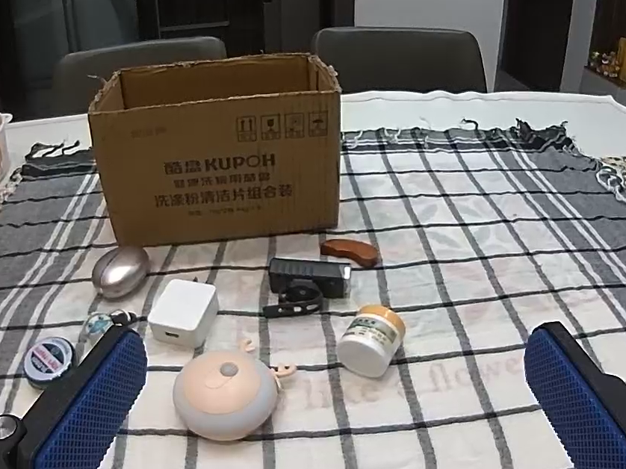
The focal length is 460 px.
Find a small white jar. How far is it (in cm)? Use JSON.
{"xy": [370, 339], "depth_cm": 30.4}
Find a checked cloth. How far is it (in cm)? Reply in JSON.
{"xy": [475, 249], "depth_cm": 44.9}
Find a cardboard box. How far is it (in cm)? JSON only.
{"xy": [215, 158], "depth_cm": 40.3}
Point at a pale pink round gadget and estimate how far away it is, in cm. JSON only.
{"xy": [225, 394], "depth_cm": 26.8}
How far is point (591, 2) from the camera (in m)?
2.428
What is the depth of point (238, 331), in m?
0.355
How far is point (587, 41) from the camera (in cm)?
255.2
